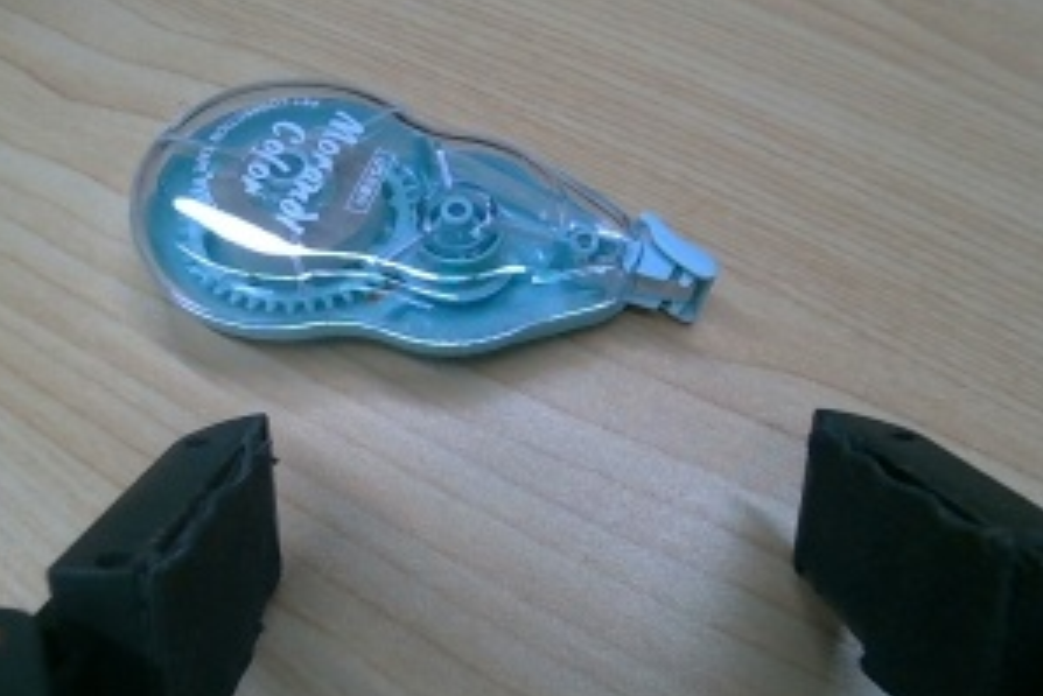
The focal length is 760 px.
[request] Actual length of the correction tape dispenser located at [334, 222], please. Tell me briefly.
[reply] It's about 0.090 meters long.
